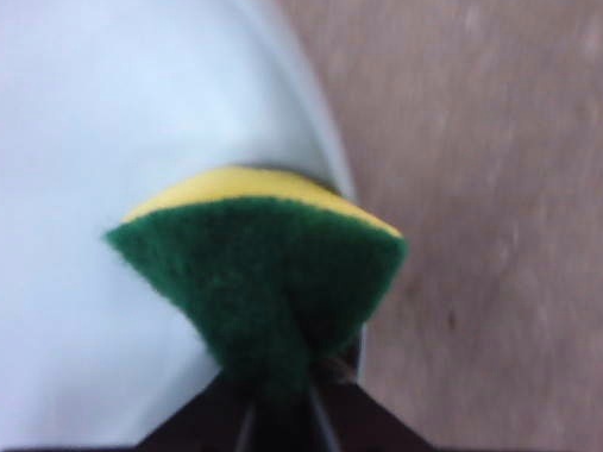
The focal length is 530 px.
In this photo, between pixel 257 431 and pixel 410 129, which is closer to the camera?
pixel 257 431

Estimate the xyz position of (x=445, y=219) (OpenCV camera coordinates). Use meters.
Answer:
(0.075, -0.003, 0.282)

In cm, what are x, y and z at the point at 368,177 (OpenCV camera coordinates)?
(3.5, -2.5, 28.2)

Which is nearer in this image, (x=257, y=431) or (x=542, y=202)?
(x=257, y=431)

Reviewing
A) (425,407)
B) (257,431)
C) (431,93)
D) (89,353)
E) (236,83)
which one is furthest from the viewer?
(431,93)

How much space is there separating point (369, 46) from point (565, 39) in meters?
0.118

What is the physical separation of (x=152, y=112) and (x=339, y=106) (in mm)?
109

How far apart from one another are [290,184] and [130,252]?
55mm

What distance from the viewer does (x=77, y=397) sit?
0.196 metres

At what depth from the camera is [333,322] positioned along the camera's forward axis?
114mm

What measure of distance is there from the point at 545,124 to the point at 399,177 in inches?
3.63

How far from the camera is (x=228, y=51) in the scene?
0.231 meters

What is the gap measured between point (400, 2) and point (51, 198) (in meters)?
0.217

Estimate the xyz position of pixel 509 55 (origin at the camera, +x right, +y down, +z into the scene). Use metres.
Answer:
(0.118, -0.097, 0.314)

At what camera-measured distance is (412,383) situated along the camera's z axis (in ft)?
0.831

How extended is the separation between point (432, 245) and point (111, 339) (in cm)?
16.2

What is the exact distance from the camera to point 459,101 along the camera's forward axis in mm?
302

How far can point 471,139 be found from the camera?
29.7 cm

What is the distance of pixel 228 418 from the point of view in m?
0.087

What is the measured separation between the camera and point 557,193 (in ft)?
0.975

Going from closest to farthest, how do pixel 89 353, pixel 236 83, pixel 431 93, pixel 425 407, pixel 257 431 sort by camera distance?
pixel 257 431 → pixel 89 353 → pixel 236 83 → pixel 425 407 → pixel 431 93

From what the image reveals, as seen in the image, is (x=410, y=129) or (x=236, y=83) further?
(x=410, y=129)

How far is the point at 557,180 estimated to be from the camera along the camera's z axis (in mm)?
299
